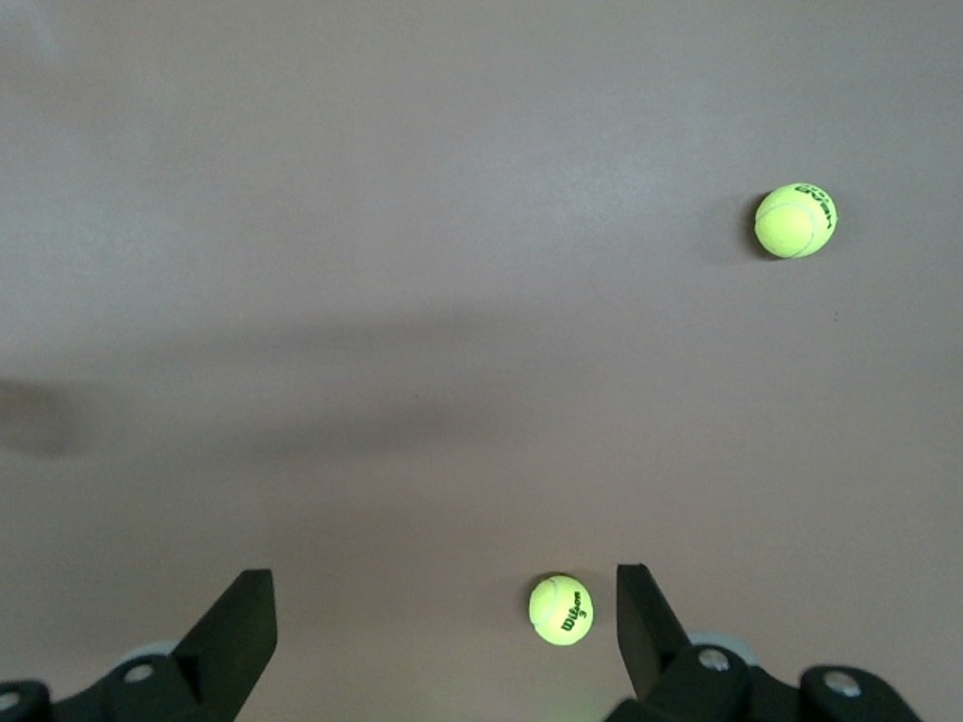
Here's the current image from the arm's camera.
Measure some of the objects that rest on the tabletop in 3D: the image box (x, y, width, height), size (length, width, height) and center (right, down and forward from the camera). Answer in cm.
- yellow tennis ball: [755, 184, 83, 75]; [6.2, 6.0, 5.9]; [28.1, -12.8, 53.2] cm
- yellow tennis ball: [530, 575, 63, 70]; [6.3, 5.6, 6.0]; [8.4, 25.7, 61.3] cm

